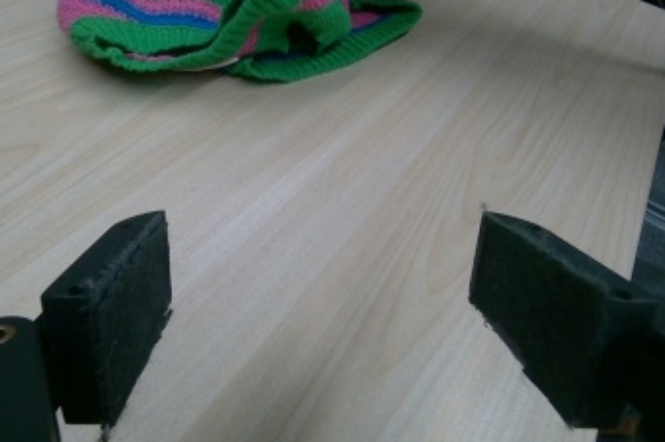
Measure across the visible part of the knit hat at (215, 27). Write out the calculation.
Real span ≈ 20.8 cm
Endpoints: (62, 27), (411, 27)
Span in pixels = 411 - 62 = 349 px
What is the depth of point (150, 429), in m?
0.13
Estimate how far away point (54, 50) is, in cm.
22.9
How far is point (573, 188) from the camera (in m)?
0.22
